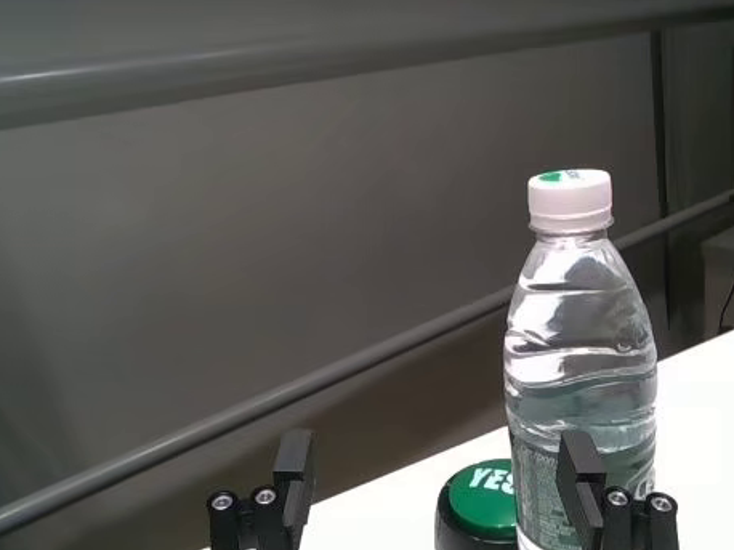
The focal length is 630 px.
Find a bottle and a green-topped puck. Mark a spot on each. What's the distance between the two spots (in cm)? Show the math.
Bottle: pixel (580, 358), depth ≈ 24.0 cm
Green-topped puck: pixel (475, 531), depth ≈ 34.1 cm
Offset across the image ≈ 11.1 cm
Depth offset = 34.1 − 24.0 = 10.1 cm
Total distance = √(offset across the image² + depth offset²) = √(11.1² + 10.1²) = 15.0 cm
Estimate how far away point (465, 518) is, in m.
0.349
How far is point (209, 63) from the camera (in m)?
0.547
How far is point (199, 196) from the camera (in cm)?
77.1
